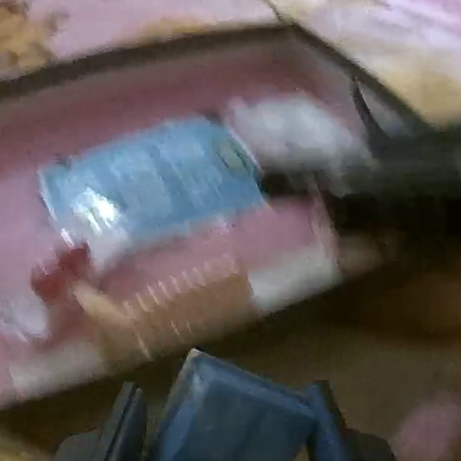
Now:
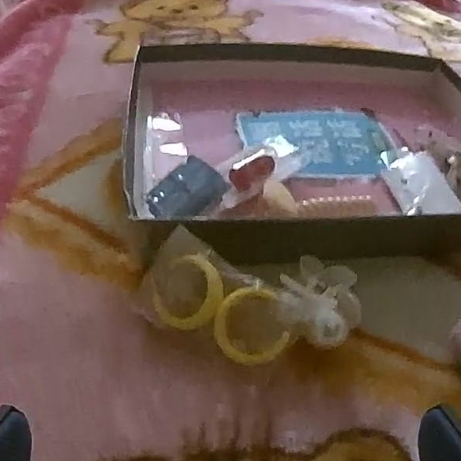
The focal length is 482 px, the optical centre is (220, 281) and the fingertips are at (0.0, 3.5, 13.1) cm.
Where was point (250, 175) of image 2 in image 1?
[60, 281]
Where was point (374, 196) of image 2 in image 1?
[239, 254]
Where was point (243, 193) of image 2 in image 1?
[56, 309]
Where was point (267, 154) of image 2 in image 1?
[77, 238]
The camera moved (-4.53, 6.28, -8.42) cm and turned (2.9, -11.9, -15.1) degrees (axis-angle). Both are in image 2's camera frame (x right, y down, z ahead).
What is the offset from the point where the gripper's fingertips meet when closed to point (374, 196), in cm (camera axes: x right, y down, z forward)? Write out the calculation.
Same point in image 1: (239, 254)
Lens distortion: small
Corrected for the turn = (239, 254) rotated by (-2.9, 11.9, 15.1) degrees = (344, 297)
Shift in y = 297 − 196 = 101 px
Pixels from centre = 297 − 281 = 16 px
Depth = (focal length × move down − pixels from centre × move ahead) / shift = (482 × 6.28 − 16 × (-8.42)) / 101 = (3026.96 − (-134.72)) / 101 = 3161.68 / 101 = 31.3 cm
Right of the camera ≈ 10.4 cm
Down from the camera ≈ -5.7 cm
From the fingertips = (right, down, depth) − fingertips = (10.4, -5.7, 31.3) − (0.0, 3.5, 13.1) = (10.4, -9.2, 18.2) cm
Is that point where the fingertips would close? no
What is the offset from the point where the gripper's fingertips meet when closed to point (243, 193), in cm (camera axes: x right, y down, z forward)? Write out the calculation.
Same point in image 1: (56, 309)
Lens distortion: small
Corrected for the turn = (56, 309) rotated by (-2.9, 11.9, 15.1) degrees = (156, 302)
Shift in y = 302 − 193 = 109 px
Pixels from centre = 302 − 281 = 21 px
Depth = (focal length × move down − pixels from centre × move ahead) / shift = (482 × 6.28 − 21 × (-8.42)) / 109 = (3026.96 − (-176.82)) / 109 = 3203.78 / 109 = 29.4 cm
Right of the camera = (x − centre x) × depth / focal length = (243 − 220) × 29.4 / 482 = 1.4 cm
Down from the camera = (y − centre y) × depth / focal length = (193 − 281) × 29.4 / 482 = -5.4 cm
From the fingertips = (right, down, depth) − fingertips = (1.4, -5.4, 29.4) − (0.0, 3.5, 13.1) = (1.4, -8.9, 16.3) cm
Is that point where the fingertips would close? no
